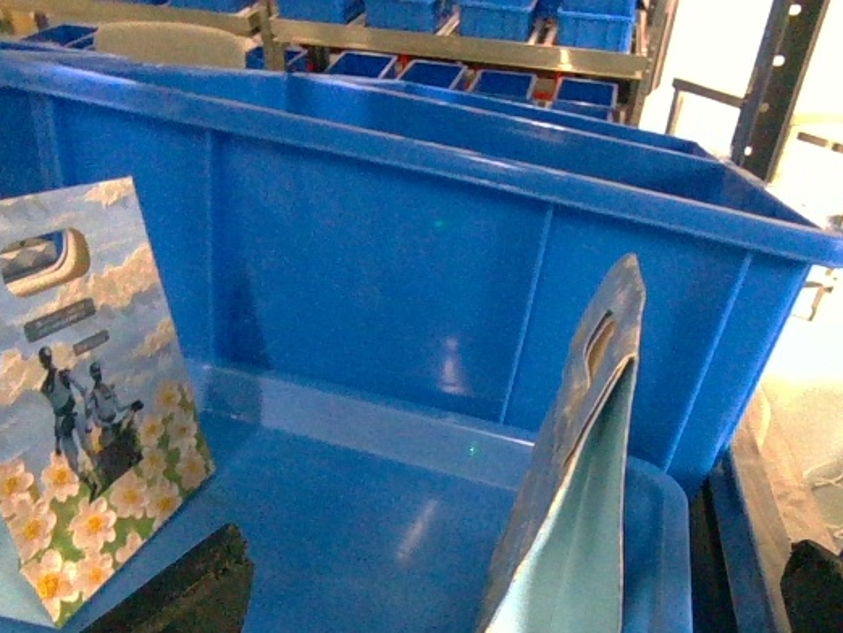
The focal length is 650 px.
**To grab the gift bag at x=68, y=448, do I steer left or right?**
left

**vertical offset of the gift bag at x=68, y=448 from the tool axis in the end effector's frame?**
0.075 meters down

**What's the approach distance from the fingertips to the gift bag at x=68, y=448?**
0.136 meters

